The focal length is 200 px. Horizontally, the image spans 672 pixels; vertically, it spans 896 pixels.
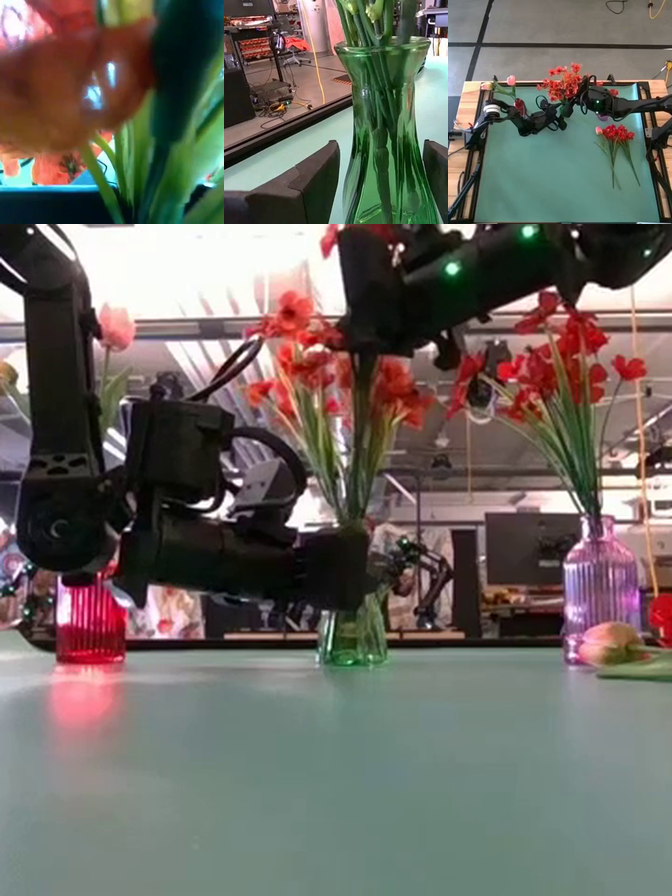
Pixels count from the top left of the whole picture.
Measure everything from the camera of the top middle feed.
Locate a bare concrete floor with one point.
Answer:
(287,116)

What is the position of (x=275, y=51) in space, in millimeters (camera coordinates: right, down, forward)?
(-848, -862, 3034)

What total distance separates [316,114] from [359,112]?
0.22 m

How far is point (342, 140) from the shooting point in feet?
0.80

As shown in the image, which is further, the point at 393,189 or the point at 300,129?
the point at 300,129

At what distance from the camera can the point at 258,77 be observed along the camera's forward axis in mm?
3654

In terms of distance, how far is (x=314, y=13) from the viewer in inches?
210.79

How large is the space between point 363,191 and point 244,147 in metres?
0.18

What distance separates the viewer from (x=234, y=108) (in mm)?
2300

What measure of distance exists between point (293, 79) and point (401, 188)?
365.5 cm

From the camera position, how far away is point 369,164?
8.5cm

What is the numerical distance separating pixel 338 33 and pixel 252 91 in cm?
330.2

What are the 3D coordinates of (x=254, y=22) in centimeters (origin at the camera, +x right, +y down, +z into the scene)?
(-100.8, -112.4, 268.7)

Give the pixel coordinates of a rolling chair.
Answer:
(292,49)

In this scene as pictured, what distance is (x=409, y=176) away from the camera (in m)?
0.09

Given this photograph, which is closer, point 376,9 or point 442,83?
point 376,9

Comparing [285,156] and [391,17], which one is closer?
[391,17]

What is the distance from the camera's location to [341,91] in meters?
2.91

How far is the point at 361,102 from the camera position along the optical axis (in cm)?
7.9
